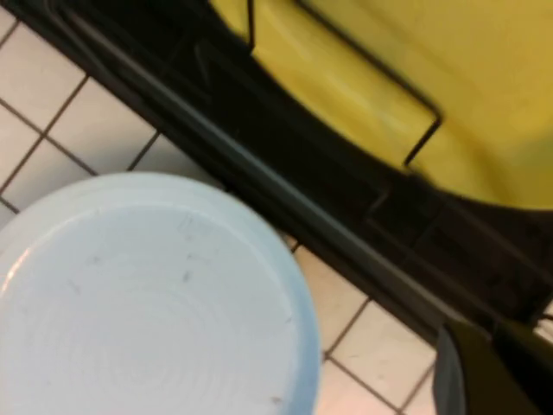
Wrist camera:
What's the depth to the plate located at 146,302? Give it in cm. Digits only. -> 30.3
